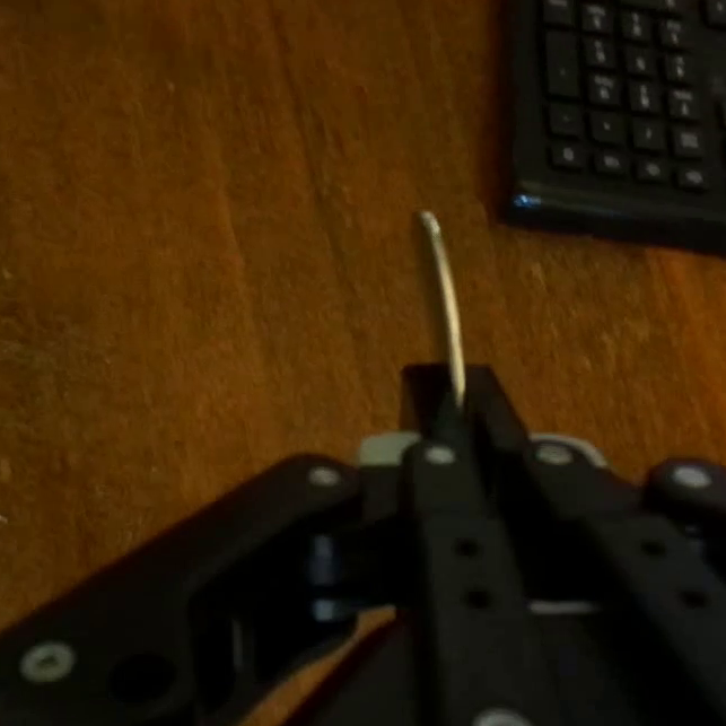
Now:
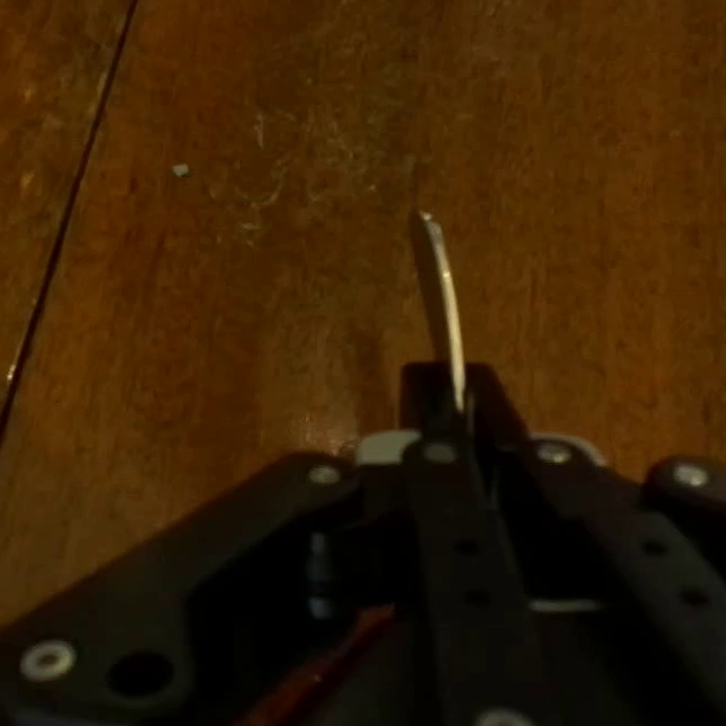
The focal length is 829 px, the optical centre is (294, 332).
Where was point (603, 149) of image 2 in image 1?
hidden
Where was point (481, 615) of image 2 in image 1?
on the gripper
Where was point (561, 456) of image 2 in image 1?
on the gripper
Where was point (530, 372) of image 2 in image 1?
out of view
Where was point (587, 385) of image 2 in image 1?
out of view
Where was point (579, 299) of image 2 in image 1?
out of view
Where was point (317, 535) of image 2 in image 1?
on the gripper
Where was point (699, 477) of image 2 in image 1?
on the gripper
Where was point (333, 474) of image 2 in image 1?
on the gripper
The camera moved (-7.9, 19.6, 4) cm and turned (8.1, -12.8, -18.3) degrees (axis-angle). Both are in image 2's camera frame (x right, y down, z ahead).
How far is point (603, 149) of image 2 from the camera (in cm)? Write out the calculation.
Same point in image 1: hidden, so can't triangulate
Depth ≈ 23.2 cm
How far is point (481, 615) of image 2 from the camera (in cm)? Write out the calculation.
Same point in image 1: it moves with the camera, so can't triangulate
Depth ≈ 8.5 cm
